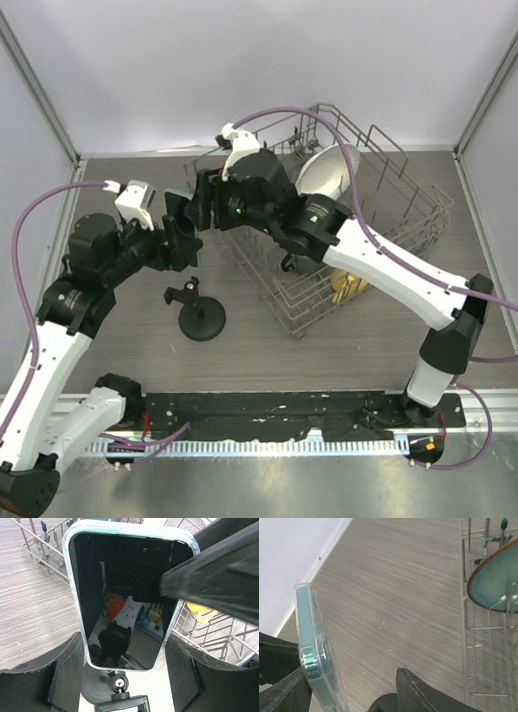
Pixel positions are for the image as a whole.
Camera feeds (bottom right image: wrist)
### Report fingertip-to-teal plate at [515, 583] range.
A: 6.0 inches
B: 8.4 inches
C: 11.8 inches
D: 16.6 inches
C

